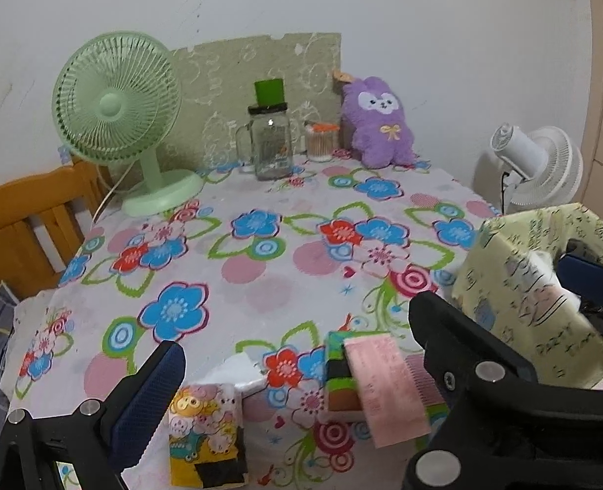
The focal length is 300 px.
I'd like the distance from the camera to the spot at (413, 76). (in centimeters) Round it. 64 centimeters, roughly.
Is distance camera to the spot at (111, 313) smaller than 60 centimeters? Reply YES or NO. YES
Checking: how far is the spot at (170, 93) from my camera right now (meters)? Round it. Its depth is about 0.39 meters.
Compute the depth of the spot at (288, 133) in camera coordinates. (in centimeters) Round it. It's about 53 centimeters away.
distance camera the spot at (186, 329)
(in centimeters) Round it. 28 centimeters, roughly.
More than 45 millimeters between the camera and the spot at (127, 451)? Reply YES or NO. YES
